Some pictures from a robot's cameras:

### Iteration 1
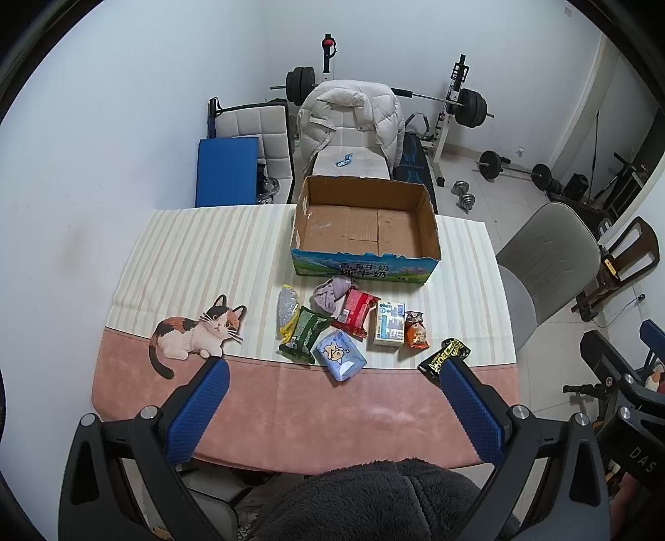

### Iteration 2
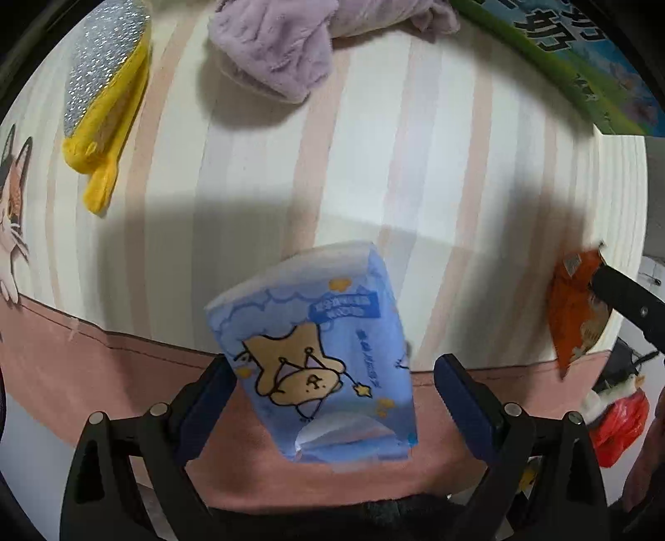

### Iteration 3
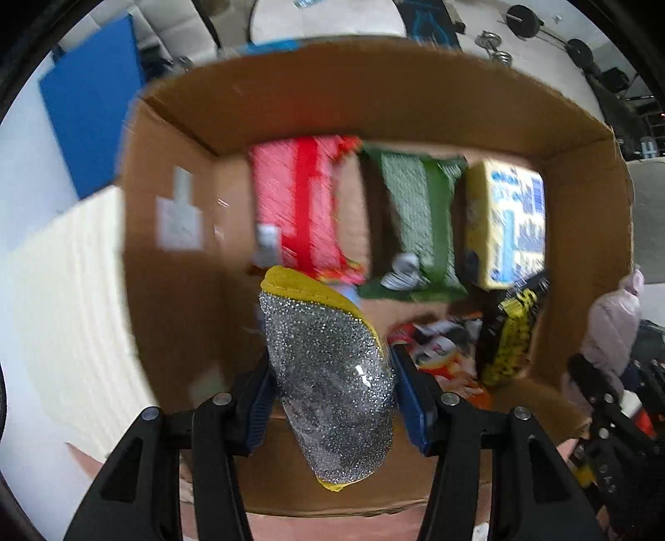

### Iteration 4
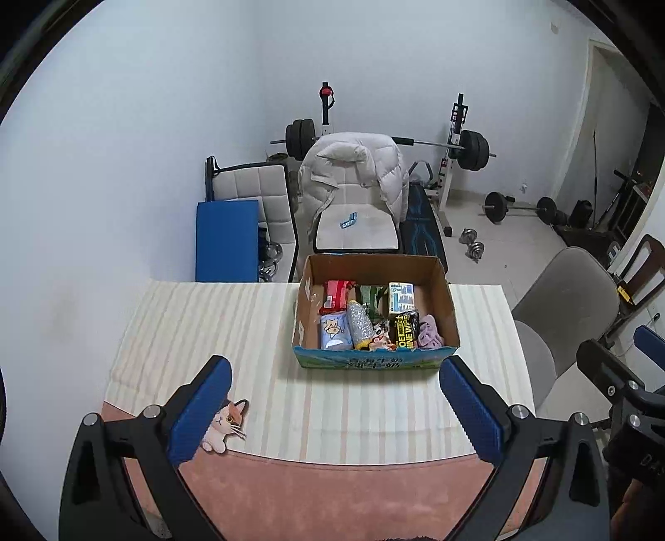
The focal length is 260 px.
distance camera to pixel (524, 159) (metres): 1.667
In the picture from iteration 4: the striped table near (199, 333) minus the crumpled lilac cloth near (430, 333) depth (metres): 0.078
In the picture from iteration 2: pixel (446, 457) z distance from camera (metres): 0.160
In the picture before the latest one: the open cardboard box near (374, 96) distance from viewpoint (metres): 0.115
